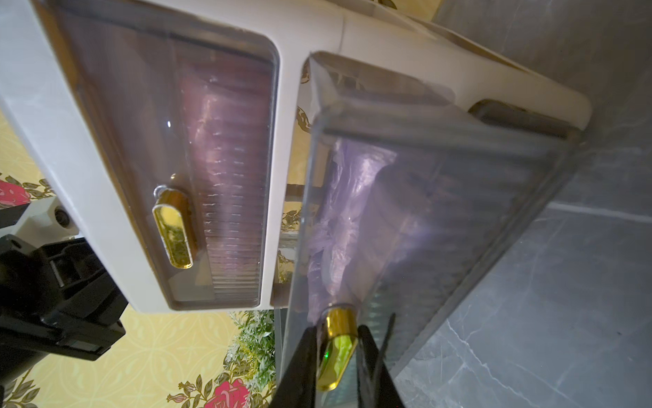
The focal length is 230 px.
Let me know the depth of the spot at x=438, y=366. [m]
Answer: roughly 0.211m
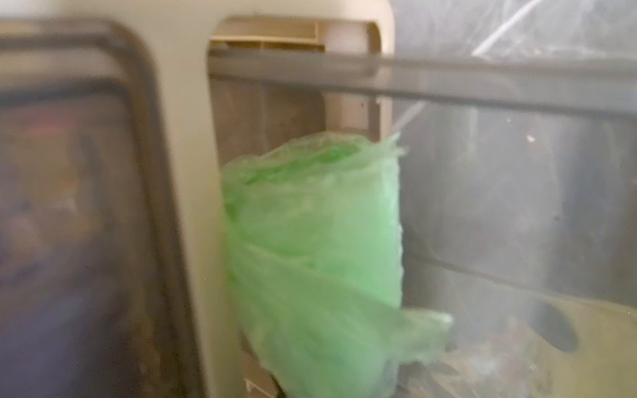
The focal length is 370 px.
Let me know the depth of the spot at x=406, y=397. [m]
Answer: roughly 0.167m
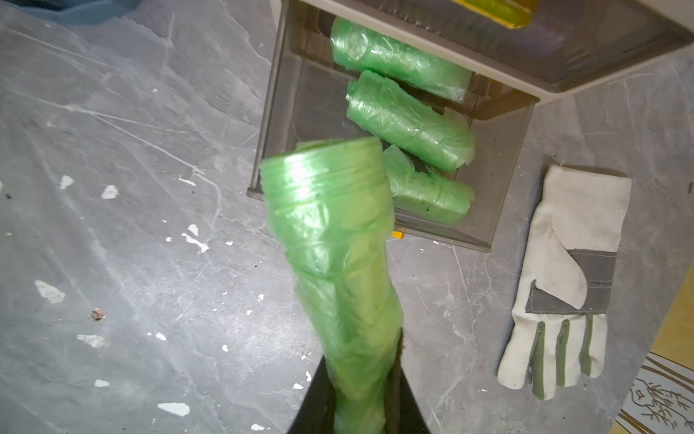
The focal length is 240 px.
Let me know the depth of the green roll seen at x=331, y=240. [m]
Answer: roughly 0.063m
